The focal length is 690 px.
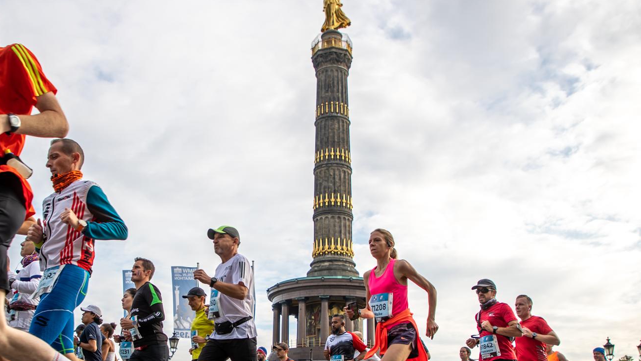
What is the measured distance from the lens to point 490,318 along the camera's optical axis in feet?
29.3

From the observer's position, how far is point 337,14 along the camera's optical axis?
55748 mm

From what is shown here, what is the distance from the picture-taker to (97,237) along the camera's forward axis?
446 cm

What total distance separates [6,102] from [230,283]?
3577mm

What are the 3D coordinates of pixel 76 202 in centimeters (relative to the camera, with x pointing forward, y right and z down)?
(519, -185, 17)

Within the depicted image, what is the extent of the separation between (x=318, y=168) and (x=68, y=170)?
45.0 metres

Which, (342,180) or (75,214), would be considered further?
(342,180)

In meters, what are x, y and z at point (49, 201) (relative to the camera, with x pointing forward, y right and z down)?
(5.57, -2.21, 0.17)

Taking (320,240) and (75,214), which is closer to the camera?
(75,214)

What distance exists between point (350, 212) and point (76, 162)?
44.4 metres

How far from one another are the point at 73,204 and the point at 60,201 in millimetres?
223

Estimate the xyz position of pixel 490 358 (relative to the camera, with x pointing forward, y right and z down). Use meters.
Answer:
(8.75, 2.15, 2.26)

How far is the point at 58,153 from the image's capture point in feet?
18.3

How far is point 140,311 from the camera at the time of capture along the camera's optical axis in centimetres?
808

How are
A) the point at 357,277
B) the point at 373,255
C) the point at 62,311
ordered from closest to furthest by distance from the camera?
1. the point at 62,311
2. the point at 373,255
3. the point at 357,277

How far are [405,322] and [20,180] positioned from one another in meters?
4.57

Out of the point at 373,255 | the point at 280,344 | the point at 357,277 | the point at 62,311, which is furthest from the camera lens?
the point at 357,277

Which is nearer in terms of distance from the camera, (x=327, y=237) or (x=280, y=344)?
(x=280, y=344)

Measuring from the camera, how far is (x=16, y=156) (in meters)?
3.66

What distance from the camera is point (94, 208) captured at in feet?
15.9

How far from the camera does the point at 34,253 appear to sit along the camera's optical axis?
307 inches

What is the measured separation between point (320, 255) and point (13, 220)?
45661 mm

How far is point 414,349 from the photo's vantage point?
741cm
